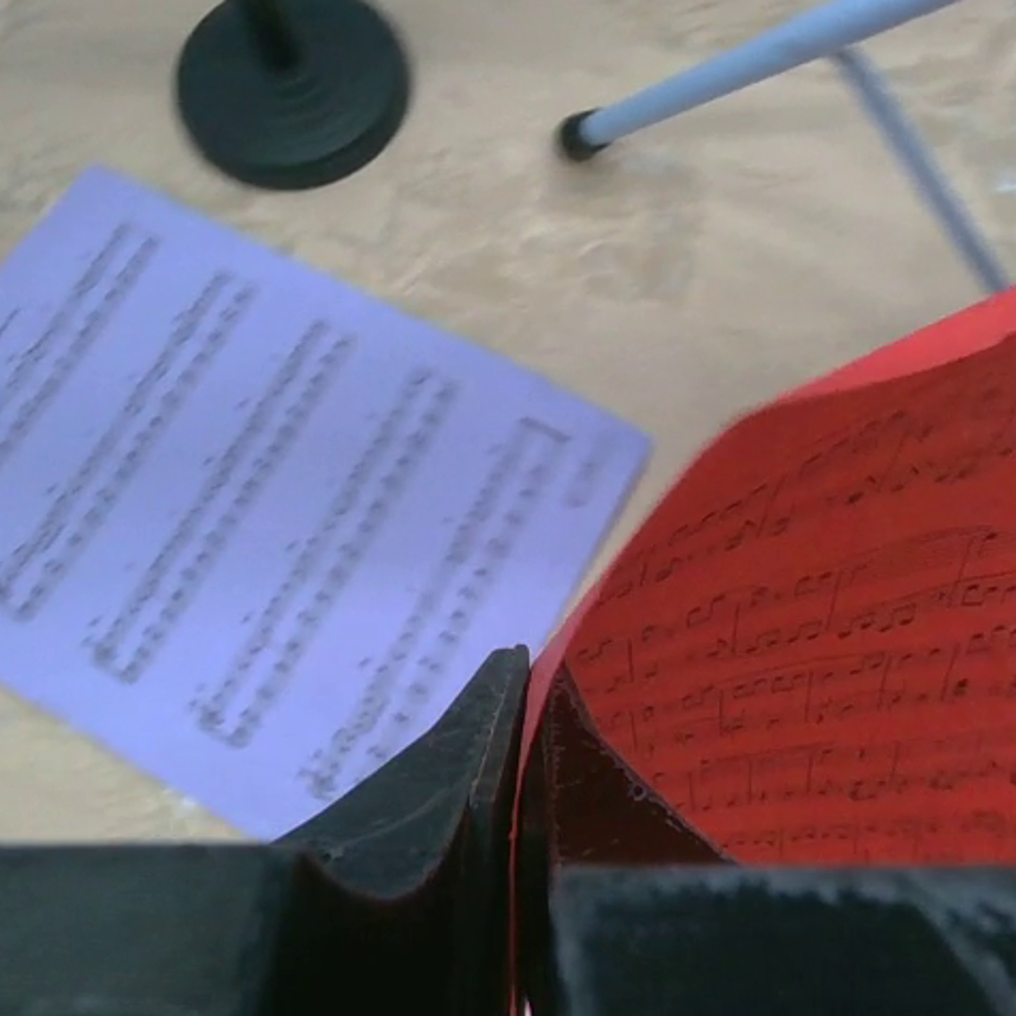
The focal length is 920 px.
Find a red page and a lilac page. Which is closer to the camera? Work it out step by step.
Red page: at (946, 735), depth ~ 23.0 cm
Lilac page: at (216, 500), depth ~ 37.9 cm
Depths: 23.0 < 37.9
Closer to the camera: red page
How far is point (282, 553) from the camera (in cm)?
37.2
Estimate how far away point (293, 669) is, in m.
0.36
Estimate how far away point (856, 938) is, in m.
0.03
